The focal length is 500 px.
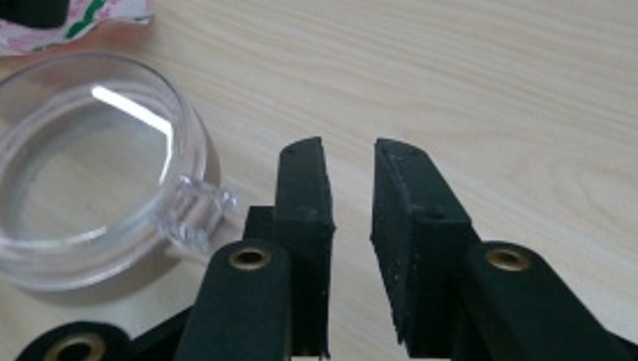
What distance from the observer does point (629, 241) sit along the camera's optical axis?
0.231 metres

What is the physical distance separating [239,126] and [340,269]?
4.11 inches

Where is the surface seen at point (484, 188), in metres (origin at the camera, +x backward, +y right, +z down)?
(-0.251, 0.081, 0.004)

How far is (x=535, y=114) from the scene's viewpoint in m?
0.273

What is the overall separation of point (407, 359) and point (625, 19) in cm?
24.8

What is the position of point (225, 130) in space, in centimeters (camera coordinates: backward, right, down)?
(-28.4, -5.3, -2.9)

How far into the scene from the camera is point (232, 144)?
0.278m

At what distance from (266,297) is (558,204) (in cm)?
21.6

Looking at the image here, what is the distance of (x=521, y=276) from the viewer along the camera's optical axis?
0.068 meters

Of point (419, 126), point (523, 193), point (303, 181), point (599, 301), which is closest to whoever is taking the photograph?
point (303, 181)

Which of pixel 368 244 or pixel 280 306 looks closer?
pixel 280 306

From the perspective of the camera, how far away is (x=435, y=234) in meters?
0.076

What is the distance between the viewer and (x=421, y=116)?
0.278 metres

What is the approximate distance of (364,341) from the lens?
8.52 inches

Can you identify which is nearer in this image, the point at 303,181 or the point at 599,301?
the point at 303,181

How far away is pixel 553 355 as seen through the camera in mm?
54

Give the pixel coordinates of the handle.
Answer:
(197, 207)

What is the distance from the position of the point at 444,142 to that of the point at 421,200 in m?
0.194
